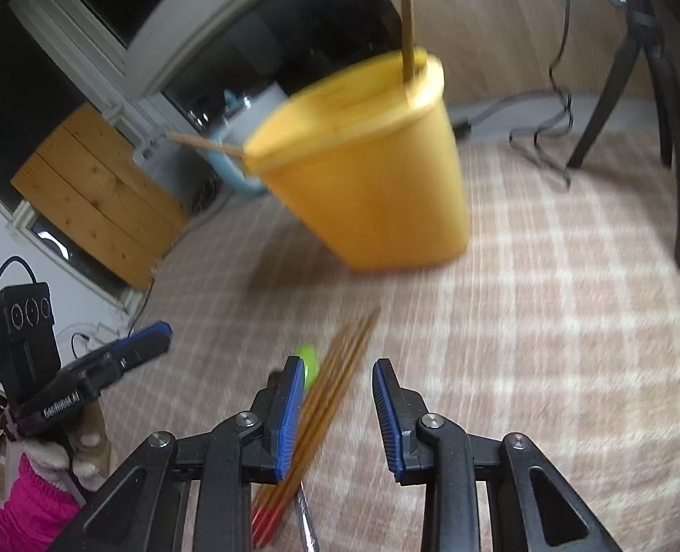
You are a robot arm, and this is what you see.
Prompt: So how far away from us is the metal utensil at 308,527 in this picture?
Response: Roughly 14.7 centimeters.

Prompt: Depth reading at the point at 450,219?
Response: Roughly 18.8 centimeters.

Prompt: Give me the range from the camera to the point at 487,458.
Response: Roughly 6.3 centimeters.

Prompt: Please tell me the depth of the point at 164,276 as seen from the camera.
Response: Roughly 53.3 centimeters.

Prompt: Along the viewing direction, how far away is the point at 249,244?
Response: Roughly 40.2 centimeters.

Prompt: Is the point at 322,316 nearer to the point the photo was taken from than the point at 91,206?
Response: Yes.

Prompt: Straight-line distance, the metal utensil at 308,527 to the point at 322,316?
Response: Roughly 18.0 centimeters.

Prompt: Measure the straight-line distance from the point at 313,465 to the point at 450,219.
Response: Roughly 20.1 centimeters.

